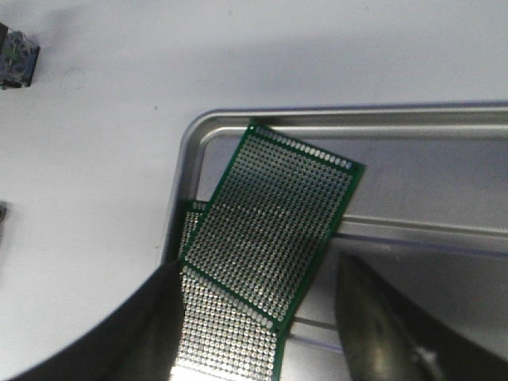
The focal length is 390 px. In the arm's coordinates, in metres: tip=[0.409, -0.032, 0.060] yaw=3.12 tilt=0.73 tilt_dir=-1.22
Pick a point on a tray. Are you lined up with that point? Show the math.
Tray: at (476, 119)
Spot straight below the gripper: (303, 293)
Offset right in the image ≈ 0.077 m
Offset up in the image ≈ 0.066 m
Image right, in the arm's axes = (cos(yaw), sin(yaw)) = (cos(3.12), sin(3.12)) = (-1.000, 0.022)
Image up, in the arm's axes = (-sin(yaw), cos(yaw)) = (-0.022, -1.000)
Move = offset right × image right + offset up × image up = 0.077 × (-1.000, 0.022) + 0.066 × (-0.022, -1.000) = (-0.078, -0.064) m
New position = tip + move = (0.409, -0.032) + (-0.078, -0.064) = (0.331, -0.096) m
Length of the move = √((-0.078)² + (-0.064)²) = 0.101 m
Lined up (within 0.02 m)? 0.101 ≥ 0.02, so no
